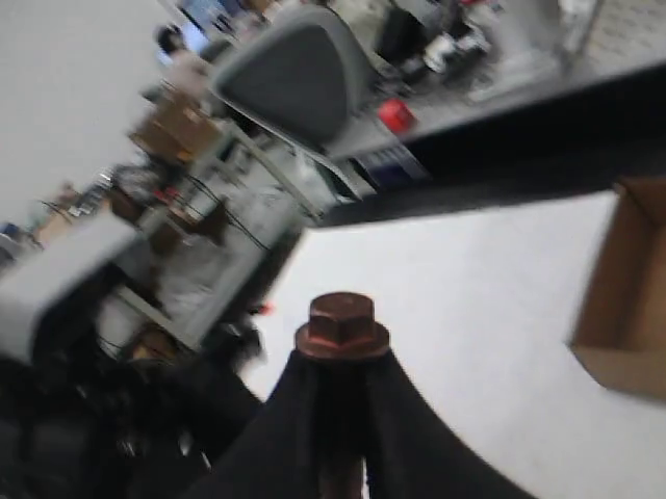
I'd like to know the distance between pixel (x=37, y=166) and the copper bolt located at (x=341, y=323).
Options: 1.637 metres | 2.485 metres
2.485 metres
Looking at this photo, what's the depth of the copper bolt located at (x=341, y=323)?
Options: 0.065 metres | 0.095 metres
0.095 metres
Which is further into the scene, pixel (x=510, y=305) or pixel (x=37, y=166)?
Options: pixel (x=510, y=305) | pixel (x=37, y=166)
pixel (x=37, y=166)
Report the depth value at pixel (x=322, y=307).
Options: 0.045 metres | 0.098 metres
0.098 metres
Could you tell me how far apart pixel (x=322, y=307) and pixel (x=500, y=309) really are?
Options: 0.319 metres | 0.589 metres
0.319 metres
What is the depth value of pixel (x=595, y=460)?
Options: 0.284 metres | 0.157 metres
0.284 metres
Which is the more faraway one, pixel (x=521, y=277) or pixel (x=435, y=430)?
Options: pixel (x=521, y=277) | pixel (x=435, y=430)
pixel (x=521, y=277)
